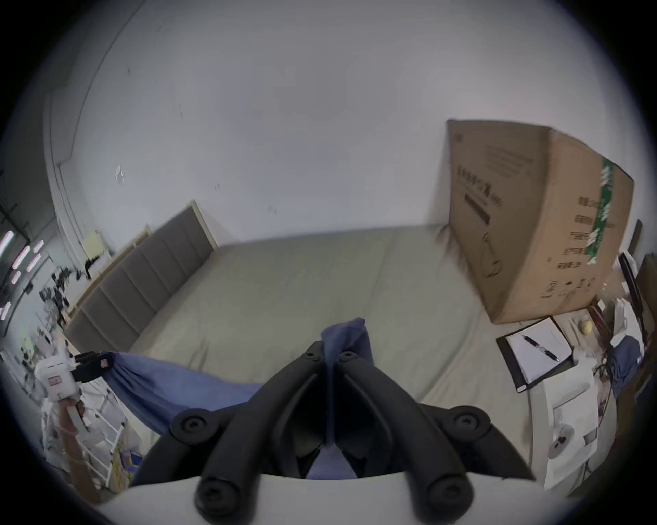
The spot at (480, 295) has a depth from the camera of 485mm.
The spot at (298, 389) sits 67mm from the camera.
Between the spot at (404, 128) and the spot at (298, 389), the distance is 917mm.
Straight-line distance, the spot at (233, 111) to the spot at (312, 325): 1069mm.
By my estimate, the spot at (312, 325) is 562mm from the camera.
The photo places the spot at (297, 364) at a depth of 82mm.
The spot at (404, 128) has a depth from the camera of 655mm.
